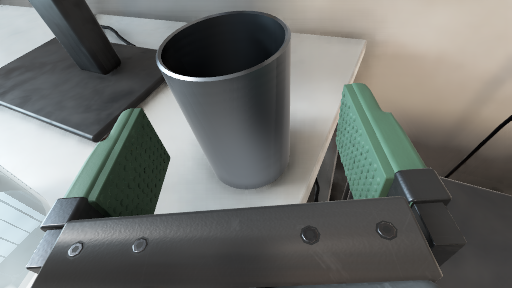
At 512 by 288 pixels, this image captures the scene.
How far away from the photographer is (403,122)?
425 mm

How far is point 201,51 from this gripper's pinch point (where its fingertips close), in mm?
86

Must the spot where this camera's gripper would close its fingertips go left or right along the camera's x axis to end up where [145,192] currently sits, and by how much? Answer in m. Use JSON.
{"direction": "left", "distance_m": 0.046}

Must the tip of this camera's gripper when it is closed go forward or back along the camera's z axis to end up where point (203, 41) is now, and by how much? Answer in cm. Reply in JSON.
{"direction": "forward", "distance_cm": 5.0}

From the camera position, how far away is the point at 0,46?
488 millimetres

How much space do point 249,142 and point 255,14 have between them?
0.086 meters

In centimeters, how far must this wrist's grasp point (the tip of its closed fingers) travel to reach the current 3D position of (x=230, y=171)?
6.7

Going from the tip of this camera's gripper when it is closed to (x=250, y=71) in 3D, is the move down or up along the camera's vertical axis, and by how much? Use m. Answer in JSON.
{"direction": "up", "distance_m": 0.026}

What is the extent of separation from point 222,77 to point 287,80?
47 millimetres

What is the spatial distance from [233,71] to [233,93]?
8.2 cm

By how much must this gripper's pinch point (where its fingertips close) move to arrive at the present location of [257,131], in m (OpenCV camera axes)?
(0.006, 0.002, 0.025)

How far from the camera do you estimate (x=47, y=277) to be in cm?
6.2

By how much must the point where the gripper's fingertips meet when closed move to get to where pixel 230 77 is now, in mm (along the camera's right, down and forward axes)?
(-7, -23, -9)

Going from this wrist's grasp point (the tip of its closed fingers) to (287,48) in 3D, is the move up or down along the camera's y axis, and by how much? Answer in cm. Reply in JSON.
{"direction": "up", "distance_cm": 4.2}

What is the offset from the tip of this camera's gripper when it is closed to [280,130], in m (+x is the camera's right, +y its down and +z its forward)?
(0.022, 0.000, 0.041)

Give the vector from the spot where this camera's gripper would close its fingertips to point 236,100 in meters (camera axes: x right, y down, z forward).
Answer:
(-0.005, -0.013, 0.002)

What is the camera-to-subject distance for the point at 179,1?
0.448 m

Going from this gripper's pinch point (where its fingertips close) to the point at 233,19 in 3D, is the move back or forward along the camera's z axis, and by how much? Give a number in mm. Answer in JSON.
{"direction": "forward", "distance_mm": 44}

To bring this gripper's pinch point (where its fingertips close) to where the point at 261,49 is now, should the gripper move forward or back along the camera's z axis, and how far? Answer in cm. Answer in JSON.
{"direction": "forward", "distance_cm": 5.3}

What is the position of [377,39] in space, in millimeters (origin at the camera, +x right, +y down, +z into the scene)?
(168, -144, 347)
